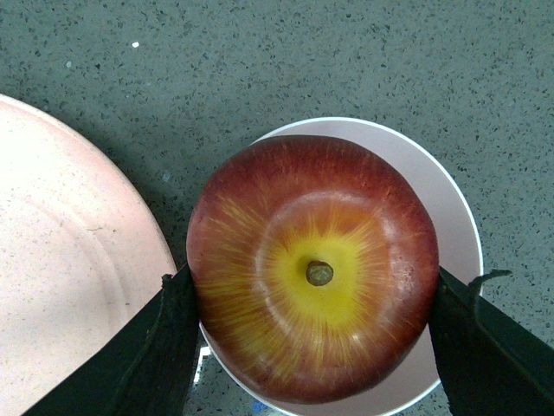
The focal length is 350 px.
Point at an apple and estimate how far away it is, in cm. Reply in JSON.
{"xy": [312, 250], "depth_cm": 8.5}
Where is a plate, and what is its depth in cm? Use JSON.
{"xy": [85, 257], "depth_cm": 15.5}
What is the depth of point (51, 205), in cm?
15.7
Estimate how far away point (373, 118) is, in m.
0.20
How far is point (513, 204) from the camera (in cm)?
19.9
